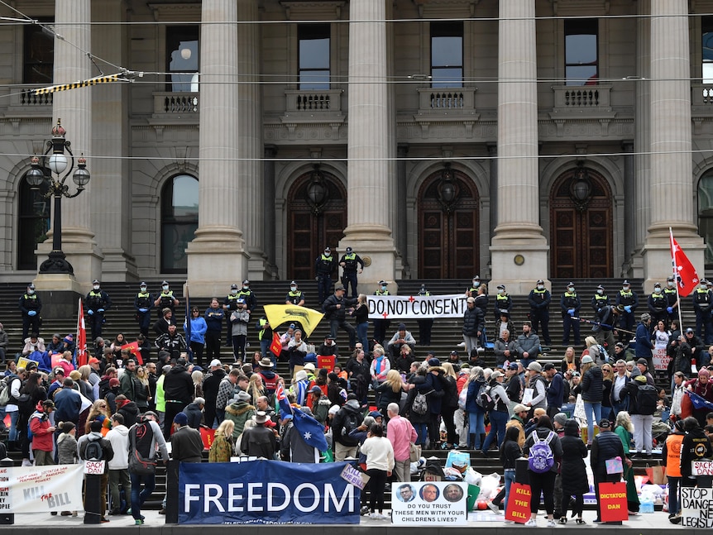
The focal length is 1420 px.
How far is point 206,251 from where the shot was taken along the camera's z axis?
1543 inches

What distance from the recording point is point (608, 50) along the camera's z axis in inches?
1821

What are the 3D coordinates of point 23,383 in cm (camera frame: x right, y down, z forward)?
(-620, 216, 2652)

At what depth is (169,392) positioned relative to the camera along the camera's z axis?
25469mm

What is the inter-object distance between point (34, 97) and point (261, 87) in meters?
7.49

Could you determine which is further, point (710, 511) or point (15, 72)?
point (15, 72)

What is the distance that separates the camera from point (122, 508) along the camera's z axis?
2267cm

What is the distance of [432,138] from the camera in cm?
4622

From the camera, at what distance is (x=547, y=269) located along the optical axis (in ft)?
130

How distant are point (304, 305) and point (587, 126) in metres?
13.2

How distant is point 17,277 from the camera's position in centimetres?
4603

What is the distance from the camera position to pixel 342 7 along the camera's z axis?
46.9 m

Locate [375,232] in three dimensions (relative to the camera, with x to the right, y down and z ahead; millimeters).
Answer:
(535, -956, 39188)

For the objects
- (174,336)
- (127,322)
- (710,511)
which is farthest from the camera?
(127,322)

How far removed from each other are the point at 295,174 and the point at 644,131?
1137 cm

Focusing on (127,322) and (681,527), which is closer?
(681,527)

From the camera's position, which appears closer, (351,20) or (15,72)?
(351,20)

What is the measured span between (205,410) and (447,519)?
676cm

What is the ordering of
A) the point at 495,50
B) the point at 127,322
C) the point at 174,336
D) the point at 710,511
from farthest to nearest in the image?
the point at 495,50 > the point at 127,322 > the point at 174,336 > the point at 710,511

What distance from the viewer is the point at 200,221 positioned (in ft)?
131

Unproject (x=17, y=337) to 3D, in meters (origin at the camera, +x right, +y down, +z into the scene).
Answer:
(-8.55, 1.78, 35.97)

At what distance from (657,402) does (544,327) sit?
715 centimetres

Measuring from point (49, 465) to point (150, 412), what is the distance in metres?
1.77
